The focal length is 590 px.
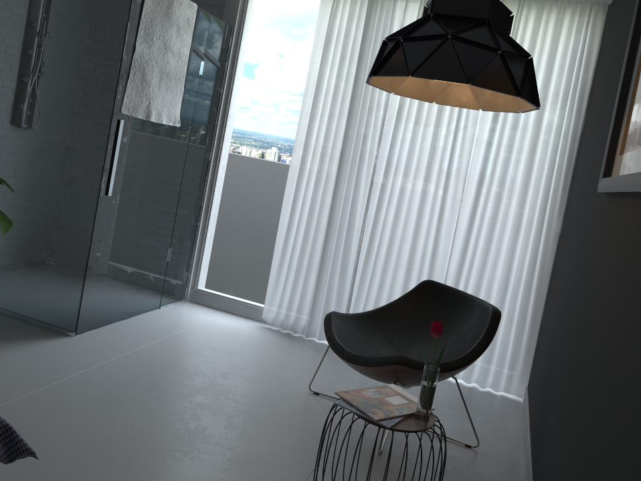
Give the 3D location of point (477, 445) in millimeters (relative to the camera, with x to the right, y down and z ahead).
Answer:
(773, 1005, 2988)

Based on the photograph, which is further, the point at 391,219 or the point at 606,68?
the point at 391,219

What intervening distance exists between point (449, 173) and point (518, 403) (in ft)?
4.91

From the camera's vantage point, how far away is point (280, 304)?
427 cm

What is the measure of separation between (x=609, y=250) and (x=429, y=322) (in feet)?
5.36

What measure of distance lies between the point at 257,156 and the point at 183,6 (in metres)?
1.20

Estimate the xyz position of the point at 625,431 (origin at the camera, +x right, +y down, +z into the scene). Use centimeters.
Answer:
(62, 38, 122)

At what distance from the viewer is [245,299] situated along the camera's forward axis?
177 inches

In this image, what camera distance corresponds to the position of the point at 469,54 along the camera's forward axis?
175 cm

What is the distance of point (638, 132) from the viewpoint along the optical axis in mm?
1667

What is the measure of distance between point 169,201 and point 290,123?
103 centimetres

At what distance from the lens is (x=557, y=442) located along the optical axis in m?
2.09

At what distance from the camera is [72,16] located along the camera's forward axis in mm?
3329

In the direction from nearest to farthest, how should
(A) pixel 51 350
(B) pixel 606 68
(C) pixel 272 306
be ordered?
(B) pixel 606 68 → (A) pixel 51 350 → (C) pixel 272 306

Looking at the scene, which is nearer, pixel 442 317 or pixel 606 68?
pixel 606 68

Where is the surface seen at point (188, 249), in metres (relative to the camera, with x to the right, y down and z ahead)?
(-0.99, 0.07, 4.45)

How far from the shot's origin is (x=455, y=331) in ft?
10.6

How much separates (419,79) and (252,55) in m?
2.40

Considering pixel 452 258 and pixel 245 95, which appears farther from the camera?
pixel 245 95

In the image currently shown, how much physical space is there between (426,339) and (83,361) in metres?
1.83

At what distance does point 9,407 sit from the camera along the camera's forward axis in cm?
257

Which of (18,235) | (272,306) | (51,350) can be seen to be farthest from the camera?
(272,306)

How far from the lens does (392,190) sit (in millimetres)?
3953
